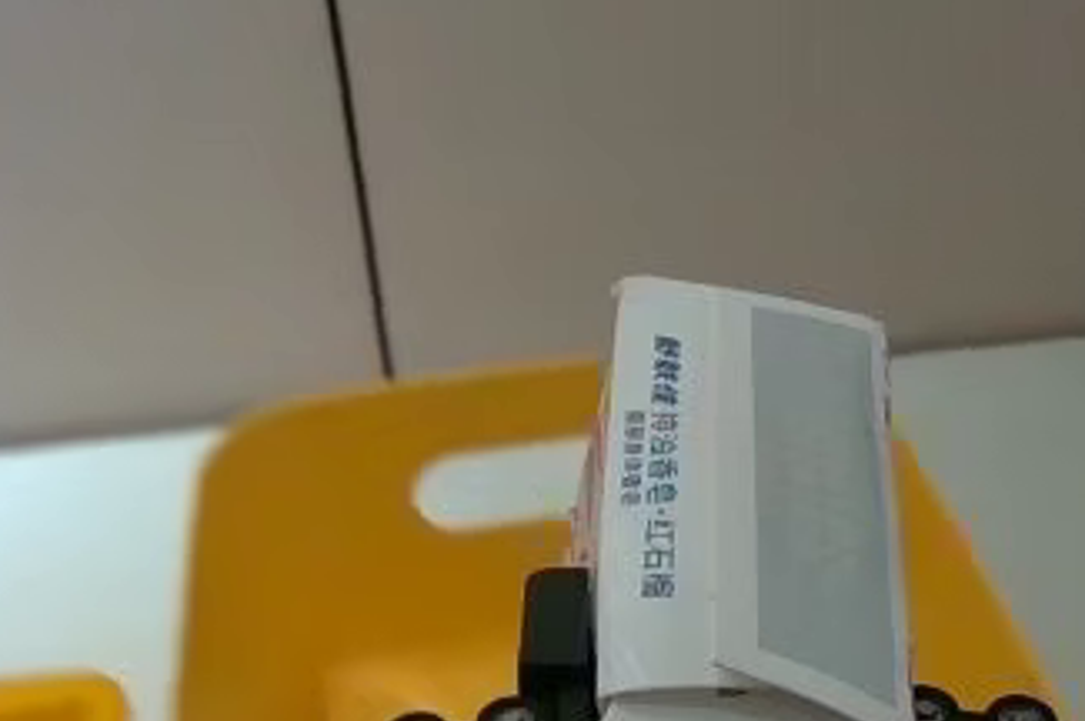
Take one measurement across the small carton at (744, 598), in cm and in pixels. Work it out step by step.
Actual size ≈ 3.5 cm
Endpoints: (594, 588), (904, 610)
Size in pixels = √((904 − 594)² + (610 − 588)²) = 311 px
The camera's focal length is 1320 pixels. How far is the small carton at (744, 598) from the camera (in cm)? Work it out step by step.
Depth = focal length × actual size ÷ size in pixels = 1320 × 3.5 ÷ 311 = 14.9 cm
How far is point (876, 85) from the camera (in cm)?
45.7
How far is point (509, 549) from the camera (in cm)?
41.2
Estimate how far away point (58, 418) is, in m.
0.503
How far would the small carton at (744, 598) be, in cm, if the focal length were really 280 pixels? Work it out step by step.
Depth = focal length × actual size ÷ size in pixels = 280 × 3.5 ÷ 311 = 3.2 cm
